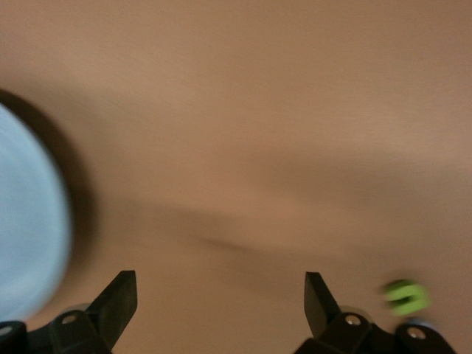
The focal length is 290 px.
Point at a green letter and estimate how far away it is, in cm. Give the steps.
Position in the image: (408, 297)
Edges: (387, 302), (425, 289)
Apparent span = √((425 − 387)² + (302 − 289)²) = 40 px
Actual span ≈ 3.2 cm
Distance from the camera = focal length × actual span ÷ apparent span = 290 × 3.2 ÷ 40 = 23.2 cm
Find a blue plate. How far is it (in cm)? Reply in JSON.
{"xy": [29, 237], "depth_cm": 22.8}
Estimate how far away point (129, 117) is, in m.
0.21
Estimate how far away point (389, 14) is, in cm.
19.2
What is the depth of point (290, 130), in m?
0.21
